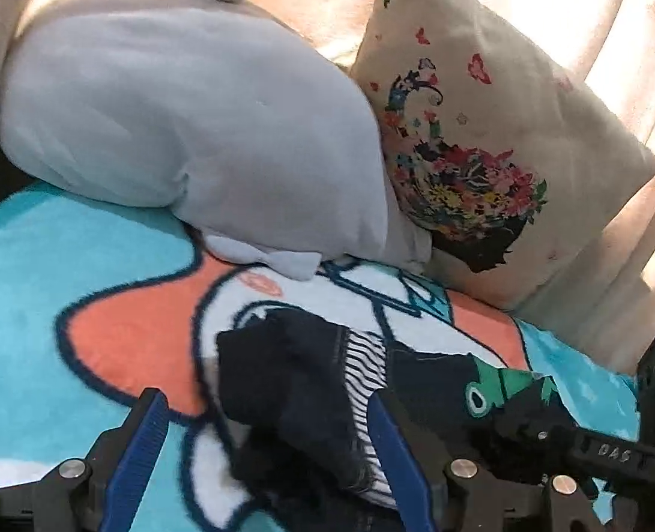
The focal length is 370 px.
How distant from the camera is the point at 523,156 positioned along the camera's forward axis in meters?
0.304

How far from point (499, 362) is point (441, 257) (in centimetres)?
13.9

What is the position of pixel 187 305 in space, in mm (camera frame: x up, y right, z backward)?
(-26, -93, -233)

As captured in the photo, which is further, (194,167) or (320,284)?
(320,284)

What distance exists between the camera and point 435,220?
381 millimetres

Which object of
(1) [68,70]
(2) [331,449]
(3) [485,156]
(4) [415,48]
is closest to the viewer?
(2) [331,449]

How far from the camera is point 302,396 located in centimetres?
15.5

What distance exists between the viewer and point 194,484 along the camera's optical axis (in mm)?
140

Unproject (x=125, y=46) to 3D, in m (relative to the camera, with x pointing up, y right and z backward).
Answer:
(0.172, -0.143, -0.213)

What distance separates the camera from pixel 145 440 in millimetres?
81

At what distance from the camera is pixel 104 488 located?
0.184 ft

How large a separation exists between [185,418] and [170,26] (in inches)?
10.76

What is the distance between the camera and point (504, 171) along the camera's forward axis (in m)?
0.317

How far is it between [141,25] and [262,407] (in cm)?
28.2

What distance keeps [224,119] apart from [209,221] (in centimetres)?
8.9

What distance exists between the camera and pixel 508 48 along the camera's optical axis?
0.851 ft

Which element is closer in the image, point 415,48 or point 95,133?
point 95,133
